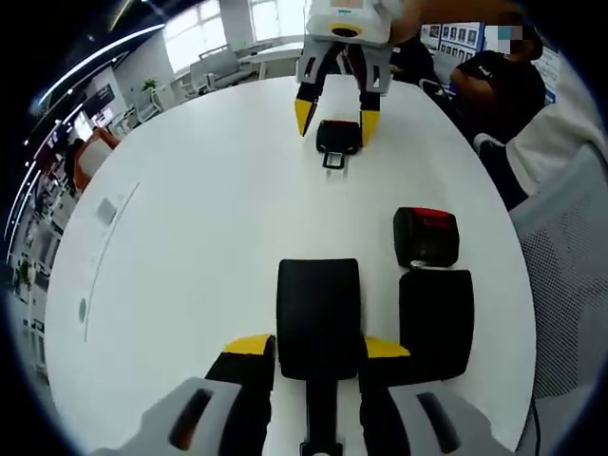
In three-dimensional space, how far apart are point (x=358, y=391) and point (x=261, y=139), in millimeters? No need to be exact. Answer: Approximately 294 millimeters.
In three-dimensional space, how far apart are point (x=220, y=218) and point (x=208, y=348), in millimeters? No need to be exact. Answer: Approximately 116 millimeters.
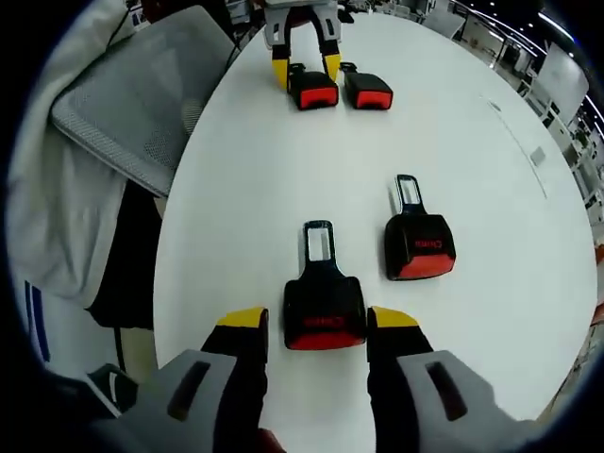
In three-dimensional space, how far apart are point (x=380, y=149) and point (x=396, y=128), in millimeters? No need to be exact. Answer: Approximately 51 millimeters.
In three-dimensional space, how far apart are point (x=357, y=281) and point (x=286, y=84), in millimeters? No need to be exact. Answer: Approximately 247 millimeters.
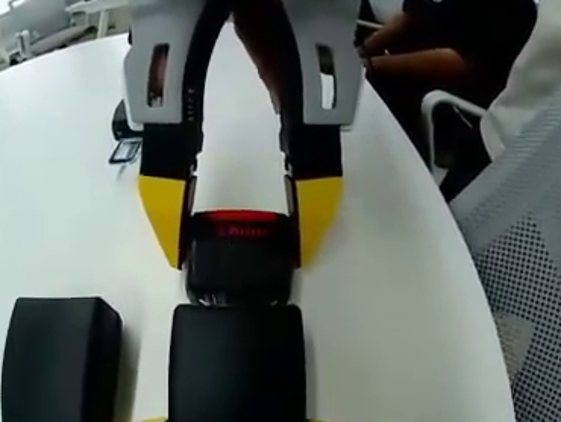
In three-dimensional space, how far apart are point (x=187, y=20) and point (x=123, y=105), in millimeters? No need to be exact. Answer: Approximately 147 millimeters.
In three-dimensional space, how far apart are point (x=451, y=204) and point (x=67, y=135), in millimeters? No need to be exact. Answer: Approximately 325 millimeters.
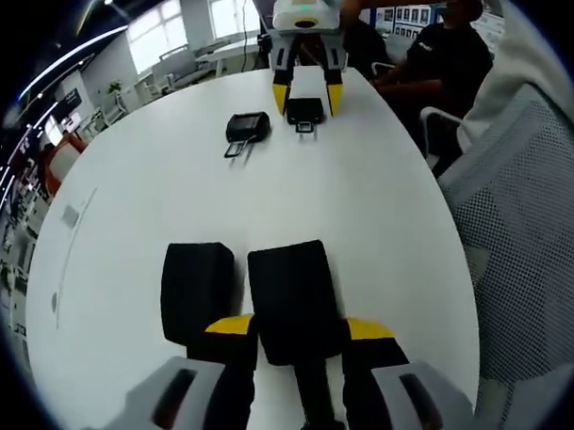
In three-dimensional space, how far apart are point (x=410, y=292) and point (x=291, y=222), in millimeters? No need to be exact. Answer: Approximately 111 millimeters.
In three-dimensional space, how far apart are point (x=266, y=287) and point (x=167, y=292), in millimeters? No need to be exact. Answer: Approximately 73 millimeters.
